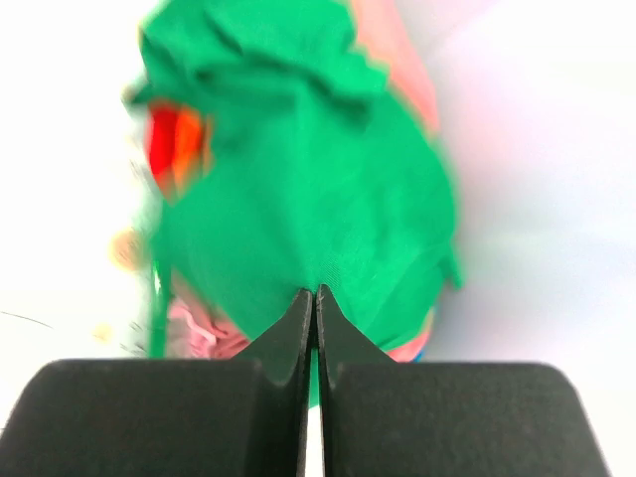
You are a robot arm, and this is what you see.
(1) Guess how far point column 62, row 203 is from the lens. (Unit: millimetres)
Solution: 298
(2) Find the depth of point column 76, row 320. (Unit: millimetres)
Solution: 293
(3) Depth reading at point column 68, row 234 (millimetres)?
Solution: 298
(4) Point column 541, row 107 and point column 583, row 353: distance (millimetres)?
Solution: 206
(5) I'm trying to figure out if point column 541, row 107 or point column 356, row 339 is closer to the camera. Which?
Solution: point column 356, row 339
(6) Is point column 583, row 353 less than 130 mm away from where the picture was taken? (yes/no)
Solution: No.
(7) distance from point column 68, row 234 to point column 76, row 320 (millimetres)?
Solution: 66
